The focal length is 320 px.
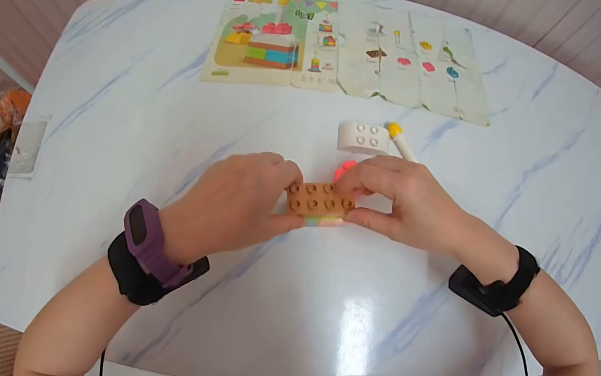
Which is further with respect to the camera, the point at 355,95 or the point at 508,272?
the point at 355,95

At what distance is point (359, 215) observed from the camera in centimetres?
28.6

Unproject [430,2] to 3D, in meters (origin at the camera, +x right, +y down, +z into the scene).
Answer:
(0.237, -0.349, 0.484)

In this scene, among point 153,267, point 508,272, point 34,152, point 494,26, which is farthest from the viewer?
point 494,26

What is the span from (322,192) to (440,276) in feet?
0.584

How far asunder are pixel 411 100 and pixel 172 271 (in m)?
0.361

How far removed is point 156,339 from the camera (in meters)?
0.305

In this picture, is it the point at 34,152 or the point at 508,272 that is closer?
the point at 508,272

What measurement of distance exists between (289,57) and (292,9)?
0.100 meters

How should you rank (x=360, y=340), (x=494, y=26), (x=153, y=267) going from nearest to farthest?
(x=153, y=267), (x=360, y=340), (x=494, y=26)

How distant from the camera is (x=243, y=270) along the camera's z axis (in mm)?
333

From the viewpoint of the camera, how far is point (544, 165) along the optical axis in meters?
0.406

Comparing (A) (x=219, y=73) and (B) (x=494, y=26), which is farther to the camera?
(B) (x=494, y=26)

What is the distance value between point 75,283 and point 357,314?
279mm

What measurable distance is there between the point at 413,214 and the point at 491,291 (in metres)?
0.113

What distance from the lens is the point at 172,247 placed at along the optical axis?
0.204 m

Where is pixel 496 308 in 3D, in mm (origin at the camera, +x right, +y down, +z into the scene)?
(194, 110, 255)

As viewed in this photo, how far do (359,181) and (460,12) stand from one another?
47.7cm

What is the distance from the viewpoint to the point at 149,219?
205 millimetres

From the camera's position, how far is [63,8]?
18.35 inches

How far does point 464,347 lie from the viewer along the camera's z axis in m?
0.321

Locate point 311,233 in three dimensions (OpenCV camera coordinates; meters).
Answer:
(0.012, 0.050, 0.349)

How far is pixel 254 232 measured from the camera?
23.7cm
